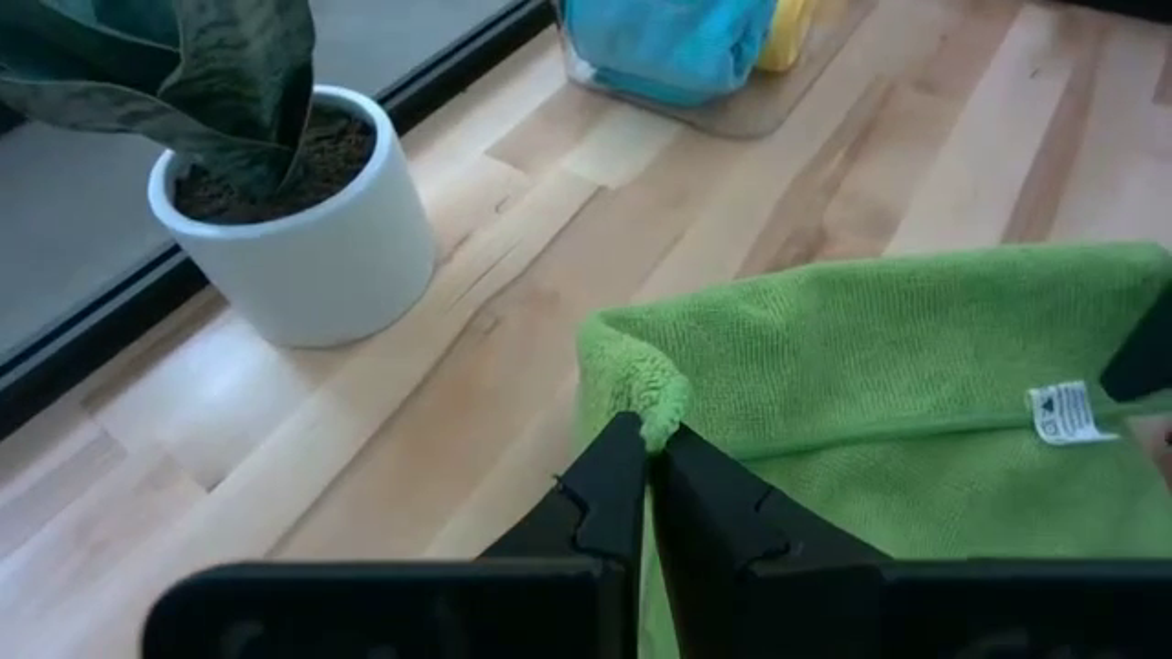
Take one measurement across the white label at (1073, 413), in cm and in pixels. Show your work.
Real span ≈ 2.0 cm
Edge pixels: (1068, 382), (1078, 442)
Apparent span = sqrt((1078 - 1068)^2 + (442 - 382)^2) = 61 px
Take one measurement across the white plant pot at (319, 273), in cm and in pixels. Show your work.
Real span ≈ 9.0 cm
Edge pixels: (203, 271), (411, 181)
Apparent span = sqrt((411 - 203)^2 + (271 - 181)^2) = 227 px
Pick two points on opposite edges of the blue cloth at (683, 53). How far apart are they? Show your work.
Real span ≈ 10.6 cm
Edge pixels: (577, 53), (759, 53)
Apparent span = 759 - 577 = 182 px
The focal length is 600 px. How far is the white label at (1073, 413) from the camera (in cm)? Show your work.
Distance = focal length * real span / apparent span = 600 * 2.0 / 61 = 19.7 cm
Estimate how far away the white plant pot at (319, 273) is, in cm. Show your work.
Distance = focal length * real span / apparent span = 600 * 9.0 / 227 = 23.8 cm
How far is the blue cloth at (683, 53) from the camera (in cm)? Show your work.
Distance = focal length * real span / apparent span = 600 * 10.6 / 182 = 34.9 cm
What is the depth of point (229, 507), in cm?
23.0
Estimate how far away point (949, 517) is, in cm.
19.9
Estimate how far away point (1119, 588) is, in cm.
3.5
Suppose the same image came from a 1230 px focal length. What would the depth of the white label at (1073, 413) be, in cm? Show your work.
Distance = focal length * real span / apparent span = 1230 * 2.0 / 61 = 40.3 cm
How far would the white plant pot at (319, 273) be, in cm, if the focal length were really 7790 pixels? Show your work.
Distance = focal length * real span / apparent span = 7790 * 9.0 / 227 = 308.9 cm
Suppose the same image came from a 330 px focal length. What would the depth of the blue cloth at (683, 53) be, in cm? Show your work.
Distance = focal length * real span / apparent span = 330 * 10.6 / 182 = 19.2 cm
